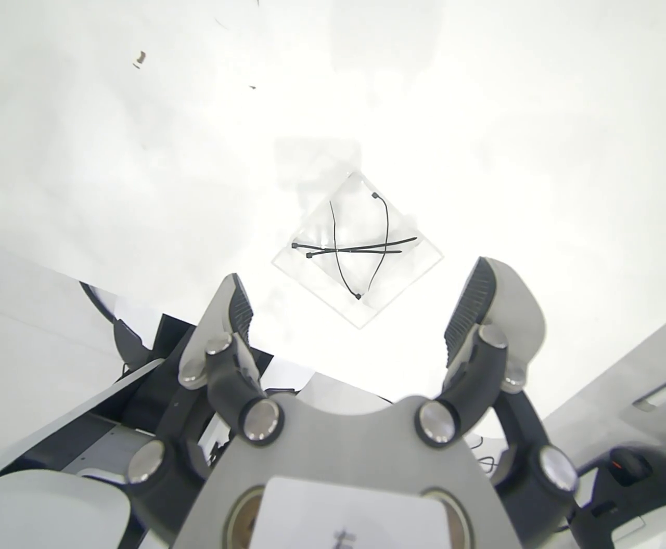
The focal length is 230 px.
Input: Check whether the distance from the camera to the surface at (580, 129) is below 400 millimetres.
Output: yes
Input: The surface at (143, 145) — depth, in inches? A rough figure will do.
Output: ~7 inches
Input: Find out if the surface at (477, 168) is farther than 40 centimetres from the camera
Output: no
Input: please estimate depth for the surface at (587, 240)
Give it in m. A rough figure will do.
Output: ~0.21 metres
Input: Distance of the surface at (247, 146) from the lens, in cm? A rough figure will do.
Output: ~18 centimetres
